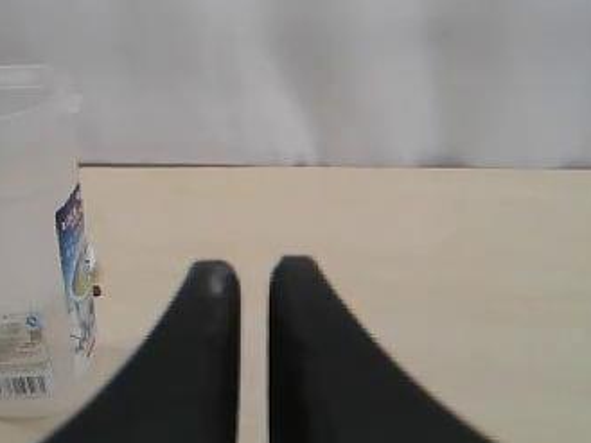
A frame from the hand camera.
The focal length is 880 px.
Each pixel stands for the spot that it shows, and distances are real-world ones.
Length of the straight line joining point [512, 221] and point [336, 287]? Answer in a sentence.
Taking depth into account, point [512, 221] and point [336, 287] are 14.4cm apart.
What distance is point [153, 273] from the camera at? Answer in a sentence.
Relative to the camera, point [153, 273] sits at a depth of 58.1cm.
Report the depth value at point [13, 2]. Answer in a sentence.
The estimated depth of point [13, 2] from the camera is 67.5cm.
Please report the distance between the lens and point [512, 221]. Answer in a sentence.
The camera sees point [512, 221] at a depth of 62.2cm.
What's the z-distance of point [548, 379] from the camera? Answer in a sentence.
Point [548, 379] is at a depth of 47.7cm.
Seen from the camera, which is farther off, point [36, 332] or point [494, 277]? Answer in a sentence.
Of point [36, 332] and point [494, 277], the more remote from the camera is point [494, 277].
Could you tell me how far apart point [494, 277] and point [153, 273] really are? Answer in a sentence.
Measured in 3D, the distance from point [494, 277] to point [153, 273] is 21.4cm.
Depth reading at point [336, 287]? Answer in a sentence.
The distance from the camera to point [336, 287] comes out to 55.8cm.
